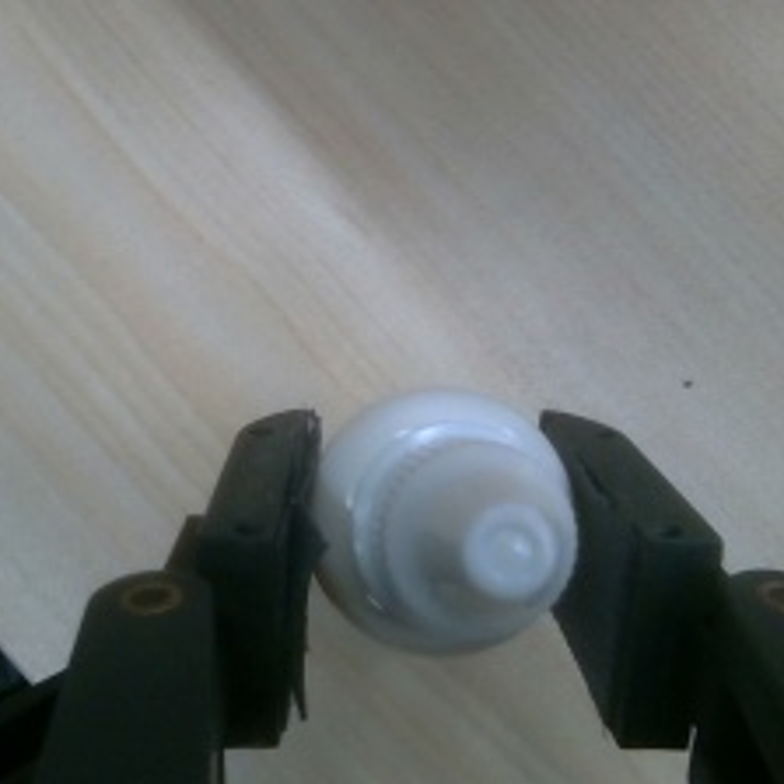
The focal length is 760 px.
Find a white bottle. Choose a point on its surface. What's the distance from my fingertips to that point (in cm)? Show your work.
Where the fingertips would meet: at (412, 478), depth ≈ 11.2 cm
White bottle: at (446, 526), depth ≈ 7.3 cm
Forward = object depth - fingertip depth = 7.3 - 11.2 = -3.9 cm
Right of the fingertips ≈ 0.0 cm
Down from the fingertips ≈ 0.2 cm
Distance = √(forward² + right² + down²) = √((-3.9)² + 0.0² + 0.2²) = 3.9 cm
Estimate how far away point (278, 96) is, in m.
0.137
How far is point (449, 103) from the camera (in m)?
0.138
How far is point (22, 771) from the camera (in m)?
0.063
